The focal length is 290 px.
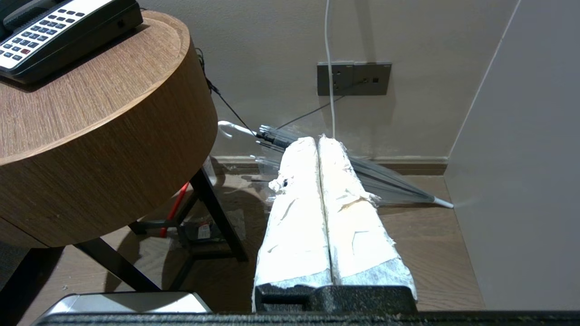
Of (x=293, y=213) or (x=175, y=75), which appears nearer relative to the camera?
(x=293, y=213)

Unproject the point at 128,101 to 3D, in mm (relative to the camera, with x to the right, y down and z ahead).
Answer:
(-197, -75, 353)

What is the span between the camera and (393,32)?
63.4 cm

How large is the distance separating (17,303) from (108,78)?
857 millimetres

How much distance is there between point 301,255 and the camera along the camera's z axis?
0.07 metres

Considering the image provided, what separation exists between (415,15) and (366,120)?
11.95 inches

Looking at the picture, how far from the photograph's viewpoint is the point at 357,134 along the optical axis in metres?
0.89

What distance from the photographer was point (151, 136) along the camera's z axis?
371 millimetres

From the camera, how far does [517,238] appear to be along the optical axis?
0.59 meters

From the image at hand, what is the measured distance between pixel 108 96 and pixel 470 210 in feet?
2.84

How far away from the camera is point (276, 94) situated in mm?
790

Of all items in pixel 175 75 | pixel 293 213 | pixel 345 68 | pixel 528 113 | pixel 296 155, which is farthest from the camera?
pixel 345 68

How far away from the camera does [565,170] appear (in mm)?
460

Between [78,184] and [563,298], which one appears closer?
[78,184]

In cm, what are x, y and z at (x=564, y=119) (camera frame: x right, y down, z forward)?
(44.3, -7.1, 46.1)

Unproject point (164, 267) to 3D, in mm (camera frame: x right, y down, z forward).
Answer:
(-370, 307, 851)

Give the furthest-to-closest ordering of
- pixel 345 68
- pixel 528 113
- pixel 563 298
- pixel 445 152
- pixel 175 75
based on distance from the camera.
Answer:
pixel 445 152
pixel 345 68
pixel 528 113
pixel 563 298
pixel 175 75

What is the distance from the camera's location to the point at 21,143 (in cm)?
31.6

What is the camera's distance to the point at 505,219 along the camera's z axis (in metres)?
0.63

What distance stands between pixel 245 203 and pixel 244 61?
46.3cm

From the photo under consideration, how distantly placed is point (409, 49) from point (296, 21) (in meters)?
0.27

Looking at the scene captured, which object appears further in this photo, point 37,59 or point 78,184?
point 37,59

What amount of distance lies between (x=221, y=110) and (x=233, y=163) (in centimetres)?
24.7
